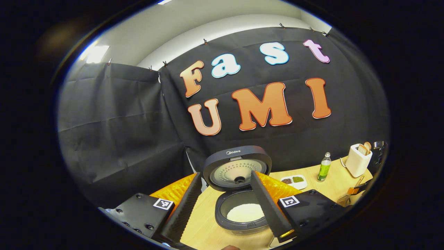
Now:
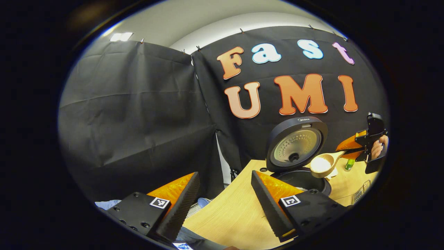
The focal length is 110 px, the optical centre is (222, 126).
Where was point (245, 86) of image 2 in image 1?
[205, 103]
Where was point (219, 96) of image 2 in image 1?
[185, 113]
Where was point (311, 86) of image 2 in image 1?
[272, 97]
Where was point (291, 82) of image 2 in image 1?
[249, 95]
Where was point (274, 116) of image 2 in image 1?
[235, 132]
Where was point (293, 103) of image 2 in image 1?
[253, 117]
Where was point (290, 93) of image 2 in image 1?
[249, 107]
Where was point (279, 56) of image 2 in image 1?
[238, 67]
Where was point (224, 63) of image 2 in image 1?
[186, 79]
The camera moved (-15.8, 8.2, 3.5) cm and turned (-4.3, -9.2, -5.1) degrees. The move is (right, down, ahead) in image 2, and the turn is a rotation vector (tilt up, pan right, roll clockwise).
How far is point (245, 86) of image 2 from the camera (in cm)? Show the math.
Match in image 1: (205, 103)
Lens distortion: too large to triangulate
Estimated depth ≈ 80.0 cm
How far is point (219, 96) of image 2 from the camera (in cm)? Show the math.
Match in image 1: (185, 113)
Lens distortion: too large to triangulate
Estimated depth ≈ 101.5 cm
